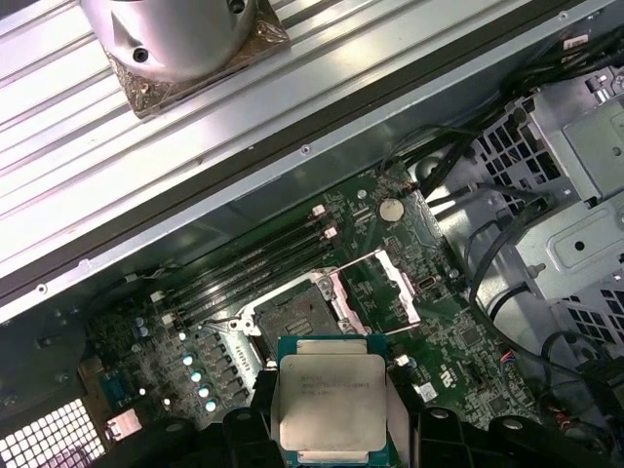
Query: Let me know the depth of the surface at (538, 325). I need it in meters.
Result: I'd say 0.328 meters.
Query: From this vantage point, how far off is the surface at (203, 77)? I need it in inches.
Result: The camera is 13.8 inches from the surface at (203, 77).
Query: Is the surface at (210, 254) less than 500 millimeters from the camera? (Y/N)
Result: Y
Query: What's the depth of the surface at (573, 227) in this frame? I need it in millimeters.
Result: I'd estimate 240 millimeters.
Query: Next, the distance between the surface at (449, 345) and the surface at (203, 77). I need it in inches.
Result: About 12.5 inches, straight-line.
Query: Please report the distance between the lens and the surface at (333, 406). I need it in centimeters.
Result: The surface at (333, 406) sits about 15.3 centimeters away.
